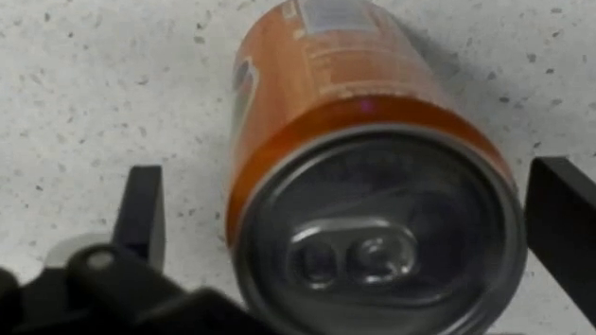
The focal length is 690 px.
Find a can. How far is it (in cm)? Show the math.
Position in the image: (376, 222)
Opposite edges: (230, 182), (498, 152)
Size in the image = sqrt((498 - 230)^2 + (182 - 152)^2) = 270 px
Actual size: about 4.9 cm
Depth = focal length * actual size / size in the image = 690 * 4.9 / 270 = 12.5 cm
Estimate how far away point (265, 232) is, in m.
0.130
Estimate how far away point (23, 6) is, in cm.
21.8
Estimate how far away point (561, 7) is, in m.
0.213
